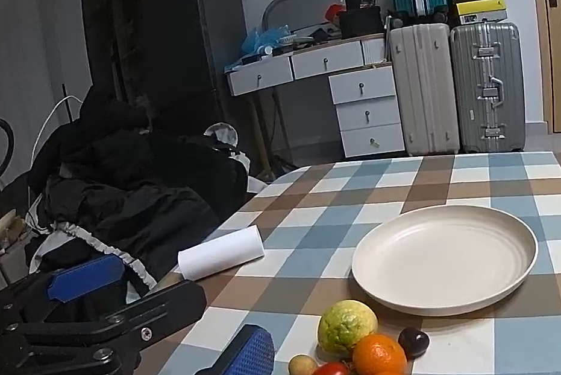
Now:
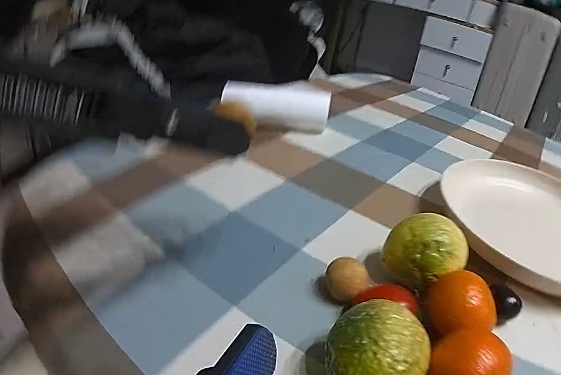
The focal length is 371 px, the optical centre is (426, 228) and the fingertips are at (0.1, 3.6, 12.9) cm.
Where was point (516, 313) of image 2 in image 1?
[427, 344]
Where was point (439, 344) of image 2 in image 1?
out of view
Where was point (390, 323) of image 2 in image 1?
out of view
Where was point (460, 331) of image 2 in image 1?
out of view
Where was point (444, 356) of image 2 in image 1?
out of view
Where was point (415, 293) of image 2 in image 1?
[343, 362]
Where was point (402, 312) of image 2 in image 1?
out of view
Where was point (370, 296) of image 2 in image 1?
out of view
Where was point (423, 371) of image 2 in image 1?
out of view
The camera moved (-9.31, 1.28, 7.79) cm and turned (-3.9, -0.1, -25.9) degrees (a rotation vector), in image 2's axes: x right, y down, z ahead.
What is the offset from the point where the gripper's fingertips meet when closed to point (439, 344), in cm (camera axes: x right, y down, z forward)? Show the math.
Match in image 1: out of view, so can't triangulate
Estimated depth ≈ 16.6 cm
Right of the camera = (x - centre x) × depth / focal length = (439 - 426) × 16.6 / 371 = 0.6 cm
Down from the camera = (y - centre y) × depth / focal length = (344 - 228) × 16.6 / 371 = 5.2 cm
From the fingertips = (right, down, depth) - fingertips = (0.6, 5.2, 16.6) - (0.1, 3.6, 12.9) = (0.5, 1.6, 3.7) cm
Between the fingers? no
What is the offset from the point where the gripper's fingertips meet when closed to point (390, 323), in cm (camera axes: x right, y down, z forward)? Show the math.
Match in image 1: out of view, so can't triangulate
Estimated depth ≈ 14.7 cm
Right of the camera = (x - centre x) × depth / focal length = (390 - 426) × 14.7 / 371 = -1.4 cm
Down from the camera = (y - centre y) × depth / focal length = (323 - 228) × 14.7 / 371 = 3.8 cm
From the fingertips = (right, down, depth) - fingertips = (-1.4, 3.8, 14.7) - (0.1, 3.6, 12.9) = (-1.5, 0.2, 1.8) cm
Between the fingers? no
